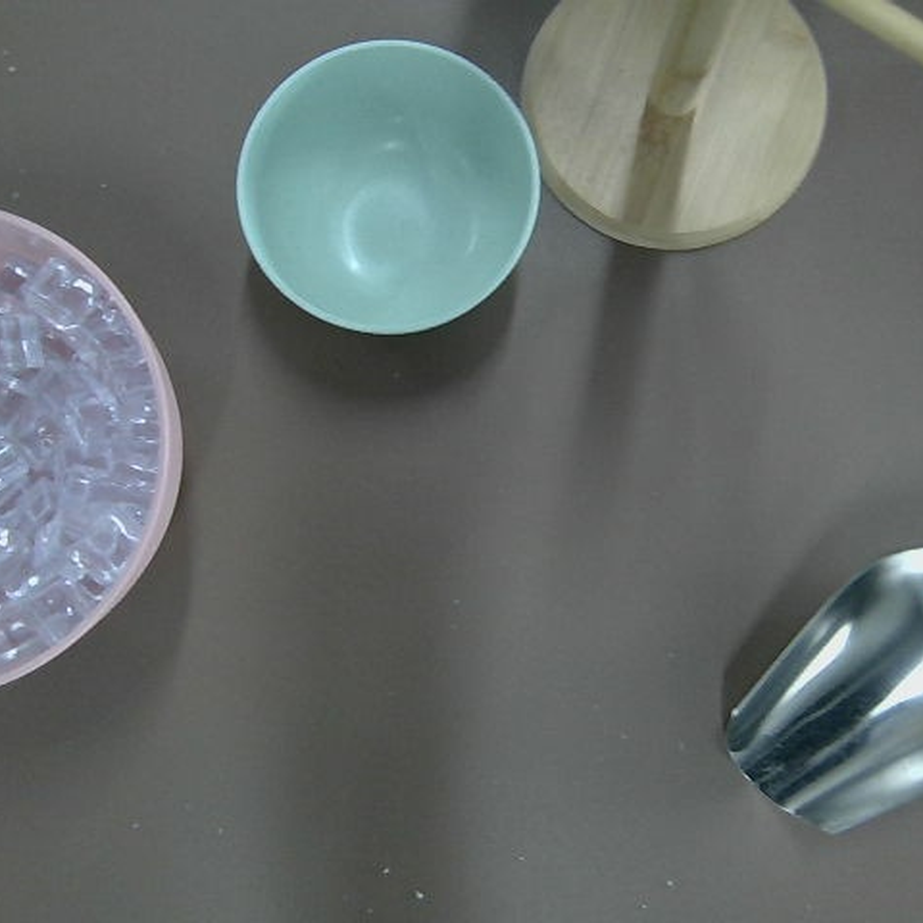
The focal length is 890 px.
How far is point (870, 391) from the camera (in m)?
0.432
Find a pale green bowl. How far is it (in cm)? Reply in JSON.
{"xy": [387, 183], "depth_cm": 44.3}
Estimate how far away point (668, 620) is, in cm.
42.8
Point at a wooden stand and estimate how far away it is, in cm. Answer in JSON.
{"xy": [675, 116], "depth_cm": 43.5}
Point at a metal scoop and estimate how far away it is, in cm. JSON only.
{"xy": [893, 681], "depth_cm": 39.7}
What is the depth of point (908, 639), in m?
0.398
